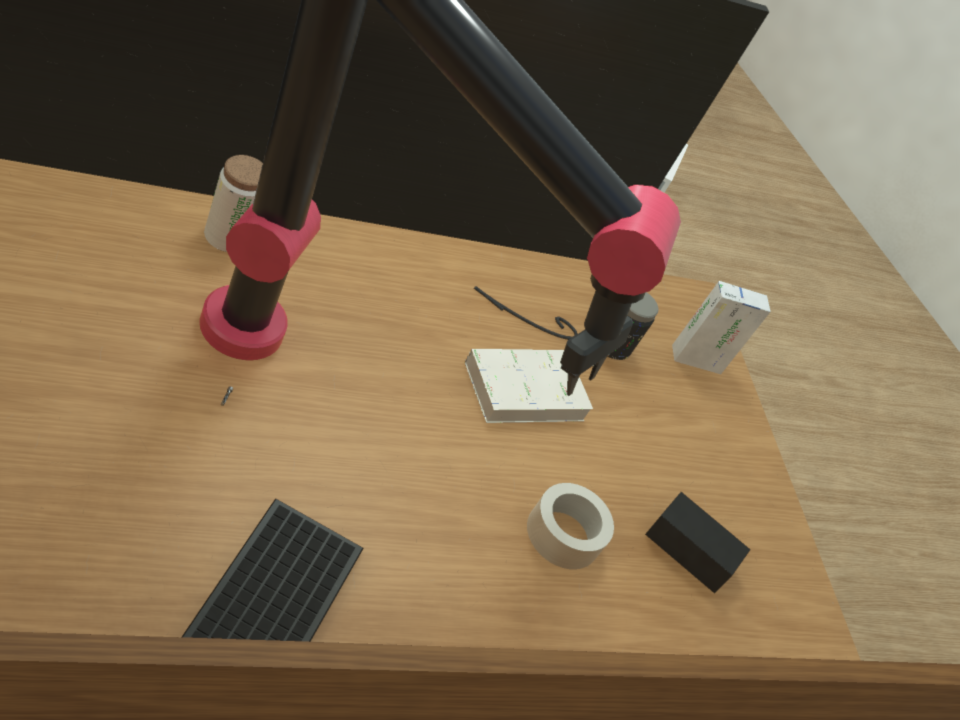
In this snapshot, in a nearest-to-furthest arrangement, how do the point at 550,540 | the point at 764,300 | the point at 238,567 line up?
the point at 238,567, the point at 550,540, the point at 764,300

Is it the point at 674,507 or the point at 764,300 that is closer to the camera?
the point at 674,507

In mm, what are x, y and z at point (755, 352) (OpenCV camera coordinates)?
(846, -23, 3614)

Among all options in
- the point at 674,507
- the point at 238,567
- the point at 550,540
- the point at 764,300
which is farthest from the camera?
the point at 764,300

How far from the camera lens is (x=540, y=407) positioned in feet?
5.777

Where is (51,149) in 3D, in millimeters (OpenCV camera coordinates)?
(-780, -383, 2142)

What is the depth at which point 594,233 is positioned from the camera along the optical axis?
1.368 m

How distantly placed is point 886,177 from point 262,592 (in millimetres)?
3462

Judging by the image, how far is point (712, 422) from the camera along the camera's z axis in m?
1.932

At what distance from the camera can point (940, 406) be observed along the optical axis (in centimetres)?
379.0

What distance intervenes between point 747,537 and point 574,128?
2.503 ft

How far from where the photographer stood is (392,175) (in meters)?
2.315

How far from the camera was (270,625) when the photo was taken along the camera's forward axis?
1.380 m

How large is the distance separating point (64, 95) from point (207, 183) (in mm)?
311

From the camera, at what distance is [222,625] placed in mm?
1358

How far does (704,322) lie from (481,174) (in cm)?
63.5

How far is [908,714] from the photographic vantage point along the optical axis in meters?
1.064

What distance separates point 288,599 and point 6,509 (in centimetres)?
34.4

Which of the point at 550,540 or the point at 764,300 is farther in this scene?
the point at 764,300

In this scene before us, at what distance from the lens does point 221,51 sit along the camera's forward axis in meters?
2.040

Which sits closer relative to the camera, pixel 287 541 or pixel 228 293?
pixel 287 541

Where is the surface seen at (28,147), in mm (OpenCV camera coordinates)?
(-817, -385, 2131)

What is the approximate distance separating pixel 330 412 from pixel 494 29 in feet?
2.724
